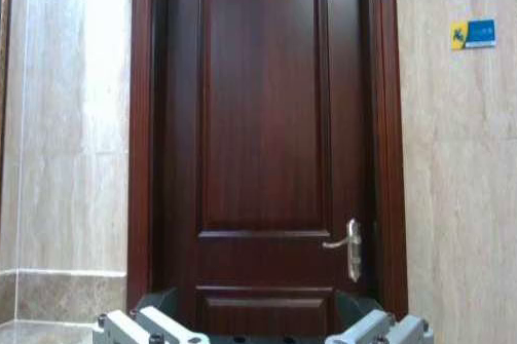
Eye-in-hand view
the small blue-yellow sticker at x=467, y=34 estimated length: 4.9 in
